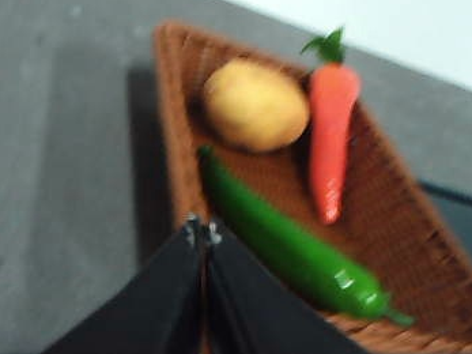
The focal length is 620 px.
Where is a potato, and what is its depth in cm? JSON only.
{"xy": [255, 105], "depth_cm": 43.2}
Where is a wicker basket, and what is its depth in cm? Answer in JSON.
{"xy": [391, 229], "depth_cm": 41.5}
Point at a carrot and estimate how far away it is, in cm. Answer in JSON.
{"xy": [333, 86], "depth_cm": 49.0}
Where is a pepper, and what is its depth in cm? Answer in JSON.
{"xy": [336, 283], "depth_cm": 34.3}
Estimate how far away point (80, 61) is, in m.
0.49
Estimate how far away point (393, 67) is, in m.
0.87
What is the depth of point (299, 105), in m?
0.46
